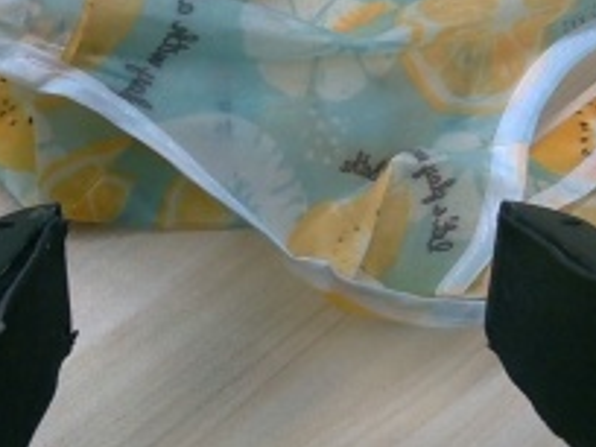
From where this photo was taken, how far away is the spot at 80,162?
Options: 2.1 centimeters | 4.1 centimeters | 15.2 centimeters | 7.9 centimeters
15.2 centimeters
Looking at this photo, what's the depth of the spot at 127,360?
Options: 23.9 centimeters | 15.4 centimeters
15.4 centimeters
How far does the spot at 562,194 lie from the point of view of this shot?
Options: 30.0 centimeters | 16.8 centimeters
16.8 centimeters
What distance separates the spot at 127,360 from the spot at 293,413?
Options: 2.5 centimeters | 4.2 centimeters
4.2 centimeters
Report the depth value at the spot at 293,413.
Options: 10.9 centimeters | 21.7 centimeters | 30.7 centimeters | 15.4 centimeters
15.4 centimeters
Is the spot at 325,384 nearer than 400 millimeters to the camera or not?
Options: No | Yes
Yes
